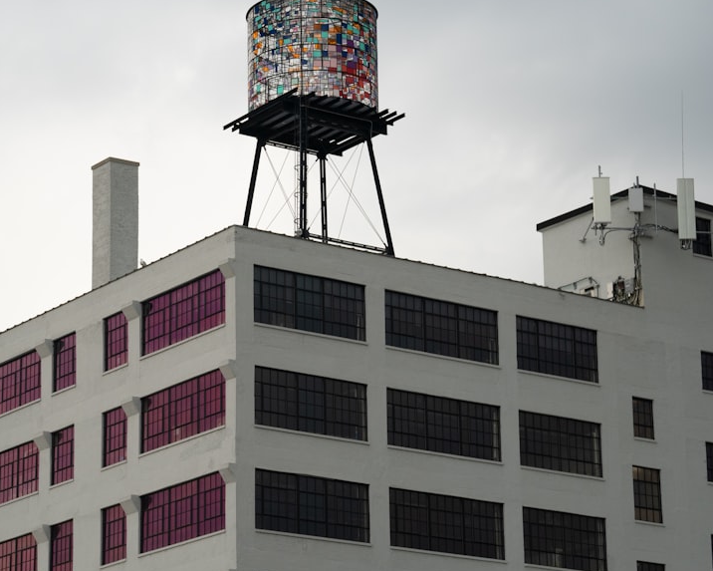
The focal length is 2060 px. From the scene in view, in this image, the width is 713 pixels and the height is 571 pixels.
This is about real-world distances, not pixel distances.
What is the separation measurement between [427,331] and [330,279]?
4760 millimetres

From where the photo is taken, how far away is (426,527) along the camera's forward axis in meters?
77.7

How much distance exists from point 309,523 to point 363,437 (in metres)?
4.19

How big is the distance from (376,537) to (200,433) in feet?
24.8

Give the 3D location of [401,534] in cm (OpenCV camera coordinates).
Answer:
(170, 932, 7700)

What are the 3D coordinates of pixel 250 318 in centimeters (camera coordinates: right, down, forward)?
(-389, 120, 7541)

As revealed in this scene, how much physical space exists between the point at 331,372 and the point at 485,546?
368 inches

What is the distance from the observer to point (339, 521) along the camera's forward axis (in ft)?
248

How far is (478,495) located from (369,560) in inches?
231

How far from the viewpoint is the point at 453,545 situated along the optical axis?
256 ft

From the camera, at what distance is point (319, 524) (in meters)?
75.0

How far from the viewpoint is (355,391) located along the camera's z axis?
253 feet

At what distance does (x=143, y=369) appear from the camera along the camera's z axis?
260ft

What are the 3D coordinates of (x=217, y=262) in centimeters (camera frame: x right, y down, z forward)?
(-515, -85, 7634)

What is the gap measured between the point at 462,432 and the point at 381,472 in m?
4.33

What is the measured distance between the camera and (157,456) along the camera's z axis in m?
77.4

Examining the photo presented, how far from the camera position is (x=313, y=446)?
75583mm

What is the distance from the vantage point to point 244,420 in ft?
244
